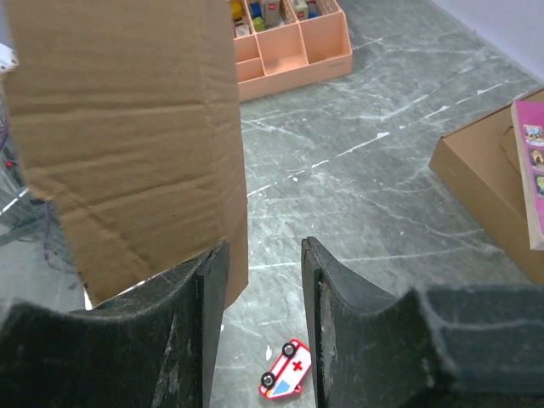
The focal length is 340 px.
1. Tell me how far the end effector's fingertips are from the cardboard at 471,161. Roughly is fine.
385 millimeters
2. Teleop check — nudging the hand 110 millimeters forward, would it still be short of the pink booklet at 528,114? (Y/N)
Y
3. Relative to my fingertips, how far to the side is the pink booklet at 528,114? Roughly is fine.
right: 310 millimeters
